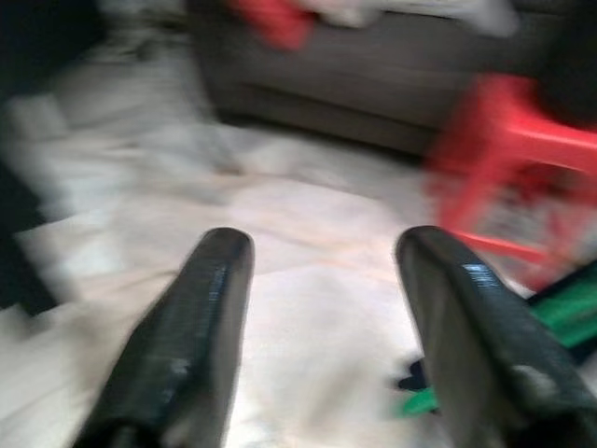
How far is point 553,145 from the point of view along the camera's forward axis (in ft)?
2.737

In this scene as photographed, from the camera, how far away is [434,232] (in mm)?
94

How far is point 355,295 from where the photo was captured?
3.181 feet

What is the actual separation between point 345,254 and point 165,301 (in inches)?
39.26

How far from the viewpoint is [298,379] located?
0.828 meters

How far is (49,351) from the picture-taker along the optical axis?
827mm

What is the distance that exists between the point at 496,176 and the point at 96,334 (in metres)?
0.997

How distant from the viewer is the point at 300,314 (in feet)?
3.022

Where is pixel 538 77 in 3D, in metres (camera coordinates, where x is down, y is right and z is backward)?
(-0.343, 0.555, -0.883)

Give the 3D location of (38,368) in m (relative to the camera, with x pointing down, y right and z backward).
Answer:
(0.312, -0.570, -0.809)

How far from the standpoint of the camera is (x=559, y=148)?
2.746 ft

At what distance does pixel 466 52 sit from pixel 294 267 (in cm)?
76.6

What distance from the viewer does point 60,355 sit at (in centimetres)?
82.4

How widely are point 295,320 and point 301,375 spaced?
0.422 ft

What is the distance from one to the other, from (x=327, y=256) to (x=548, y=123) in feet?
2.020

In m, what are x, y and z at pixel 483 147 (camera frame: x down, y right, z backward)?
(-0.184, 0.435, -0.905)

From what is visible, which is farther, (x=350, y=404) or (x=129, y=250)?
(x=129, y=250)

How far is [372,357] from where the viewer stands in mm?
875

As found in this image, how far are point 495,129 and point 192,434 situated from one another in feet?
3.210

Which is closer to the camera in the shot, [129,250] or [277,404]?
[277,404]

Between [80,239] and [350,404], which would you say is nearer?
[350,404]
